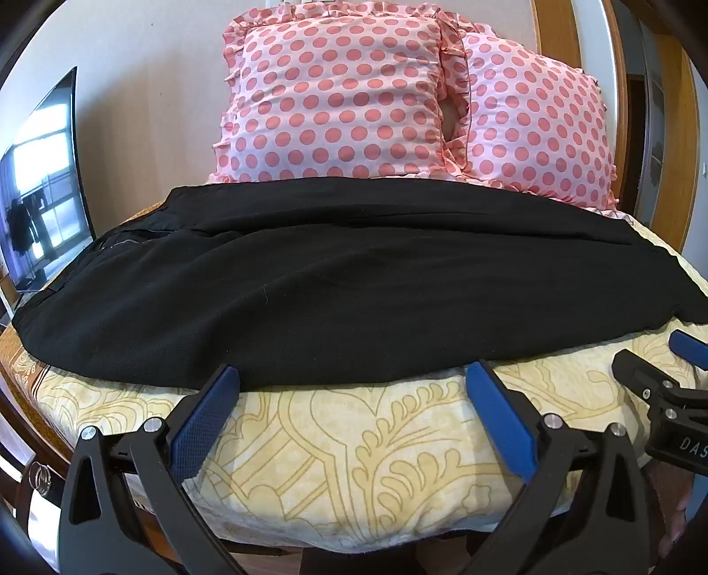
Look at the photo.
Question: Find the can. Give the pixel, then the depth in centimetres.
Answer: I can't see the can here.

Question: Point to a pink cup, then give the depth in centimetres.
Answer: No pink cup in view, so I can't say.

Question: Quick check: how far is the yellow patterned bedspread seen at (376,451) from pixel (306,502) in centimetres?
Answer: Pixel (306,502) lies at a distance from the yellow patterned bedspread seen at (376,451) of about 3.0 cm.

